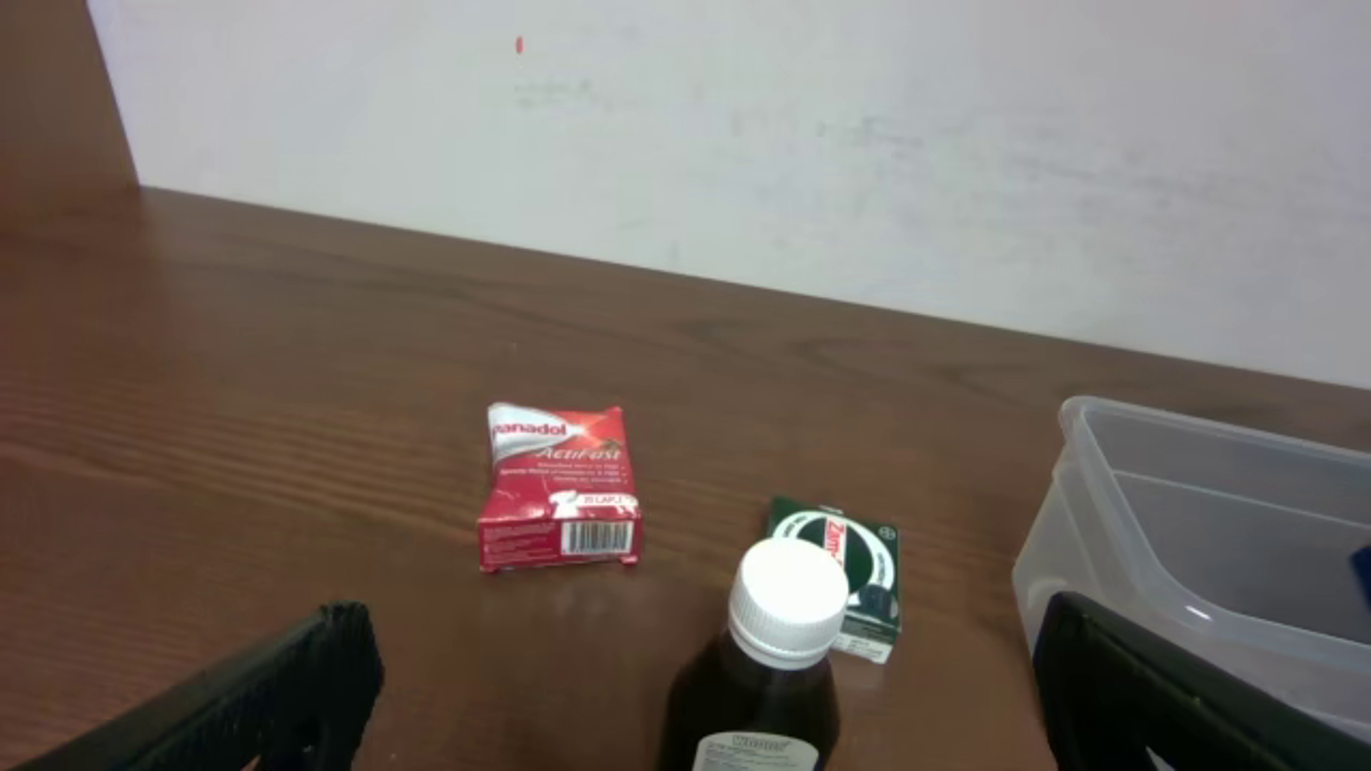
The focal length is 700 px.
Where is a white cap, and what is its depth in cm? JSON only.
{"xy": [787, 602], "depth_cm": 17.5}
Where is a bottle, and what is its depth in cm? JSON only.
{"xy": [755, 699], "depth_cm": 18.6}
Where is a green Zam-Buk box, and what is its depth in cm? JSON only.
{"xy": [864, 545], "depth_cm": 31.6}
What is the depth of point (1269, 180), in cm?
51.5
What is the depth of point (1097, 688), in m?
0.081
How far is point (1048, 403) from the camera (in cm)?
51.3
